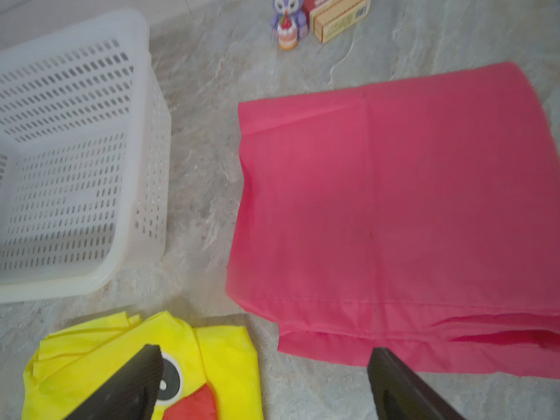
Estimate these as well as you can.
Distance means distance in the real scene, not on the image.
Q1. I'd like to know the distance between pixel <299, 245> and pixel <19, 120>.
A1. Approximately 41.7 cm.

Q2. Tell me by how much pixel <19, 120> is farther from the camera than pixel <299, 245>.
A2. Approximately 8.8 cm.

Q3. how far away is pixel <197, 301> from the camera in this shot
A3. Approximately 25.4 cm.

